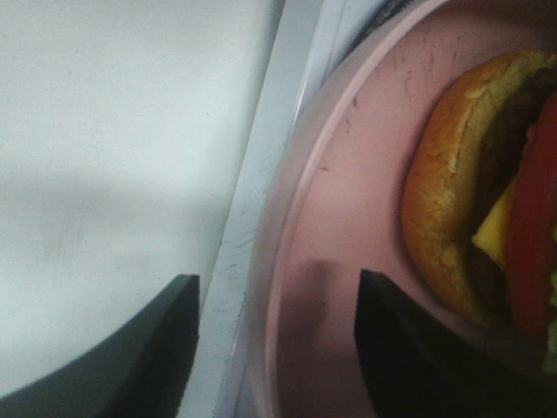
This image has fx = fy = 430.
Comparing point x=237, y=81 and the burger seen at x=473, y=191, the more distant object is point x=237, y=81.
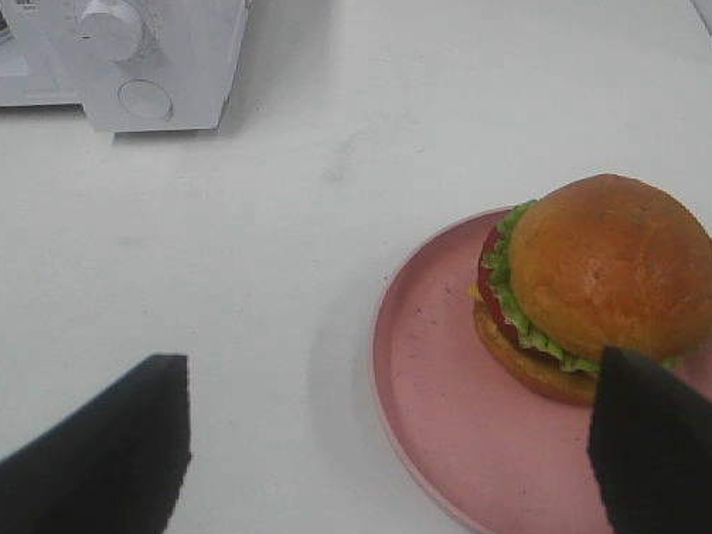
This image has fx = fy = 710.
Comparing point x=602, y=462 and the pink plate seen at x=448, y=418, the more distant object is the pink plate seen at x=448, y=418.
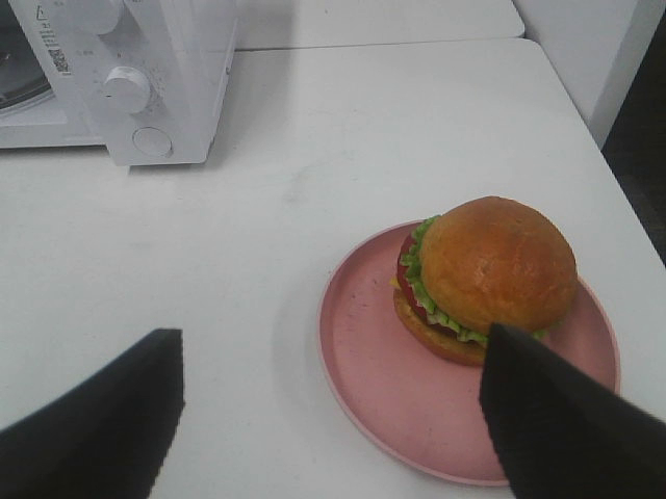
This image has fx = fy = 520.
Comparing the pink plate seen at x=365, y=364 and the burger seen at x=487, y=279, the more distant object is the pink plate.
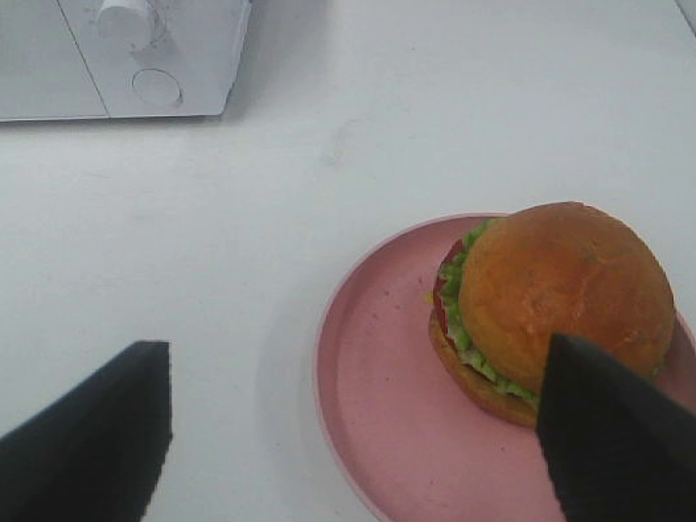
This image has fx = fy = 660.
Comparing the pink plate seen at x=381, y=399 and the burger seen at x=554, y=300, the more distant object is the pink plate.
